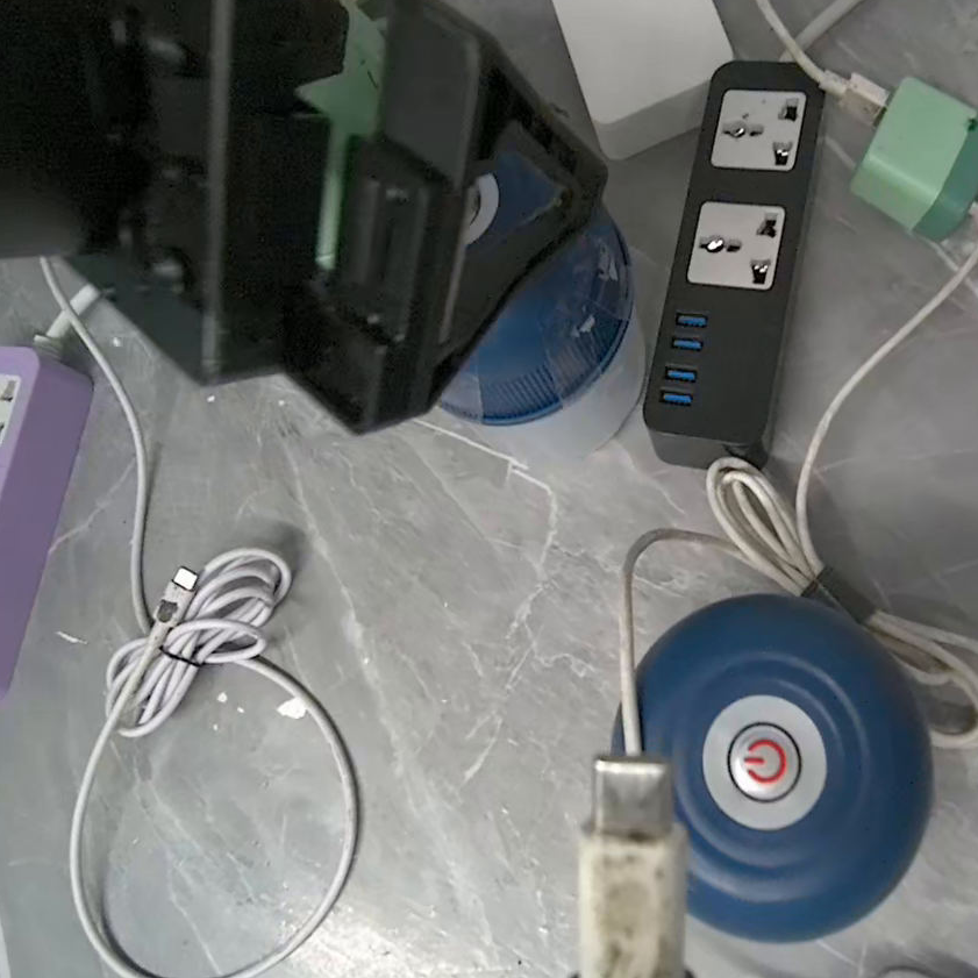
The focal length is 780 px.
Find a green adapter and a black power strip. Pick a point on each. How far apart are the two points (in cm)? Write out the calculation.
Green adapter: at (933, 149), depth ≈ 30.2 cm
Black power strip: at (723, 334), depth ≈ 30.5 cm
Offset in the image plane ≈ 10.3 cm
Depth offset = 30.5 - 30.2 = 0.3 cm
Distance = √(offset in the image plane² + depth offset²) = √(10.3² + 0.3²) = 10.3 cm
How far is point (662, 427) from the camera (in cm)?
30.2
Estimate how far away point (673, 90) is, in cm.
34.2
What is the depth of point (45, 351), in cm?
40.3
